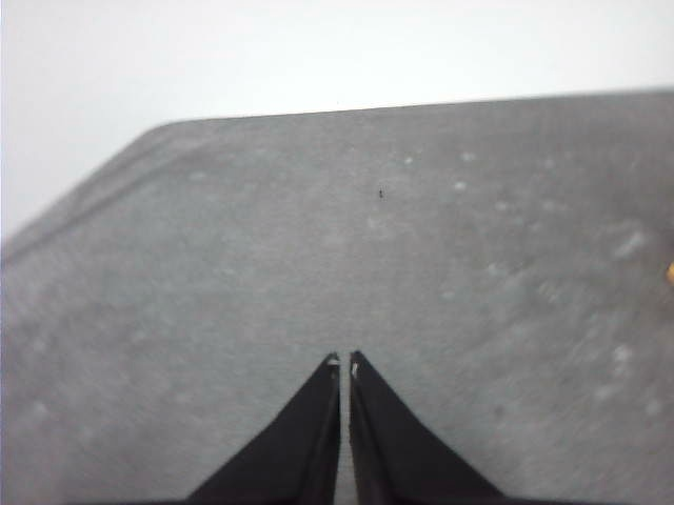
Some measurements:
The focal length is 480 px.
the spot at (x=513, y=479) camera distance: 21.9 centimeters.
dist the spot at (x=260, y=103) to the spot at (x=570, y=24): 42.8 centimeters.
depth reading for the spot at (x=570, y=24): 61.9 centimeters.
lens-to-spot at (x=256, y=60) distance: 66.6 centimeters.
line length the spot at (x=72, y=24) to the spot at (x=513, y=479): 75.2 centimeters.
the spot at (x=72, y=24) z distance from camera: 65.5 centimeters.
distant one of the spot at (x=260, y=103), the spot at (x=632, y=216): The spot at (x=260, y=103).
